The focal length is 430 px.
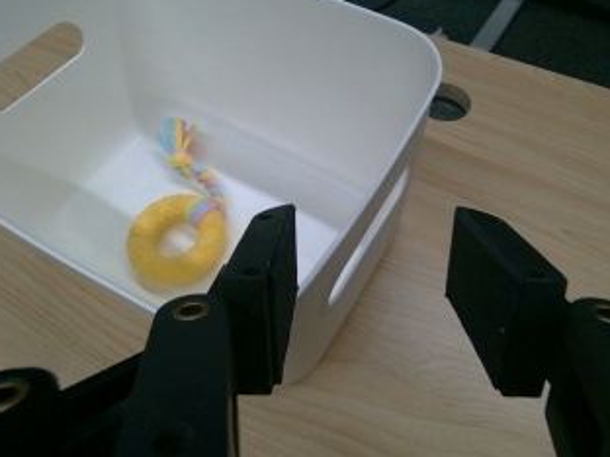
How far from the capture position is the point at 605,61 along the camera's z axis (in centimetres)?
128.2

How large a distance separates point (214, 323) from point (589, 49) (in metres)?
1.68

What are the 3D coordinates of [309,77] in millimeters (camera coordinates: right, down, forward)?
(4, -103, 290)

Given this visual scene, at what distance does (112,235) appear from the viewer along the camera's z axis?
0.34 meters

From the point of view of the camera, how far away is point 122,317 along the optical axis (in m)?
0.30

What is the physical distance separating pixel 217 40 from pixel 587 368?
32.1cm

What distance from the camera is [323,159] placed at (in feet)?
1.10

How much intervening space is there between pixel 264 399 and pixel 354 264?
115 millimetres

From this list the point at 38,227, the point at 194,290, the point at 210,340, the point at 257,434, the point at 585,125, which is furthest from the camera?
the point at 585,125

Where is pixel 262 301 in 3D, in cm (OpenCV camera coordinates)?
(-0.7, 1.3, 7.5)

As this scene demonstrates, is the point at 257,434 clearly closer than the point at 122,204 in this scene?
Yes

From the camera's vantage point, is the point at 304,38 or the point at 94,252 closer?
the point at 304,38

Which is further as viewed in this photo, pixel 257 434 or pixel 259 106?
pixel 259 106

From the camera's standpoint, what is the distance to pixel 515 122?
14.24 inches

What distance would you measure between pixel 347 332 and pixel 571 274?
0.17 meters

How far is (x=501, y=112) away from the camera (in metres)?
0.37

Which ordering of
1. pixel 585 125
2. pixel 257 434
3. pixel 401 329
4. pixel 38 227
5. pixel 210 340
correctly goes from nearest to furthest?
pixel 210 340 → pixel 257 434 → pixel 401 329 → pixel 38 227 → pixel 585 125

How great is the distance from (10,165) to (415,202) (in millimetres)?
292

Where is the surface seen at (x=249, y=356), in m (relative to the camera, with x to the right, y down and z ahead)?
(-0.010, 0.023, 0.078)

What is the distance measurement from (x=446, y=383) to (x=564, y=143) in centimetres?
23.2

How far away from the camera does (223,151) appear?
364mm

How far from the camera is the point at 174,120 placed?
1.156 ft

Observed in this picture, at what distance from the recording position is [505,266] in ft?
0.25
